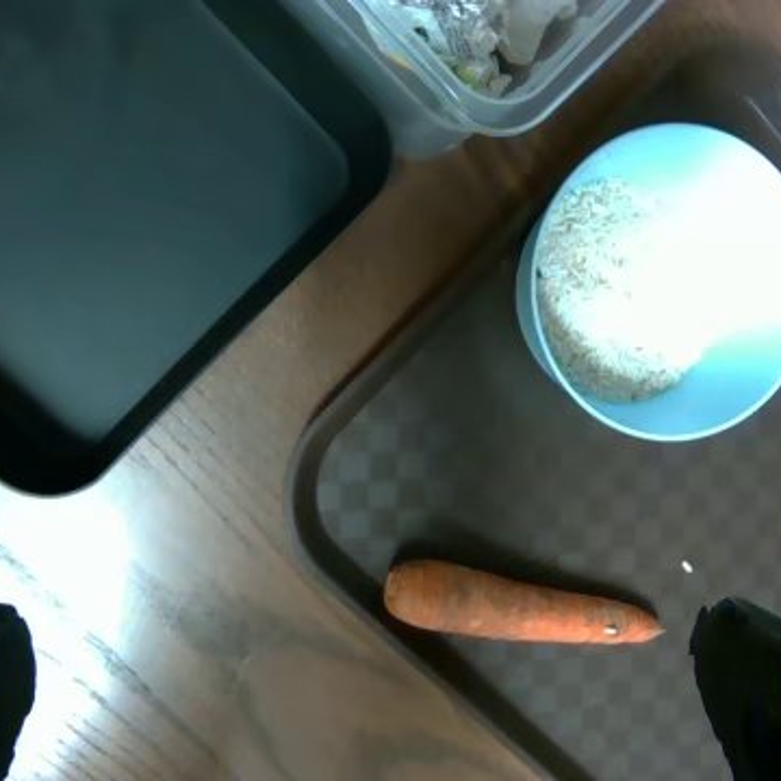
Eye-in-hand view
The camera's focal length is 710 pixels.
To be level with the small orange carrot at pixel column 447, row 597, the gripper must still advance 15 cm.
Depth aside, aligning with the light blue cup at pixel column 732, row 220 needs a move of 16 cm right and 1 cm up.
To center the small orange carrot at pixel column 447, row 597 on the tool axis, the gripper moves 4 cm right and 13 cm down.
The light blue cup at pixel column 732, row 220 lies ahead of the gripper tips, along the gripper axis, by 22 cm.
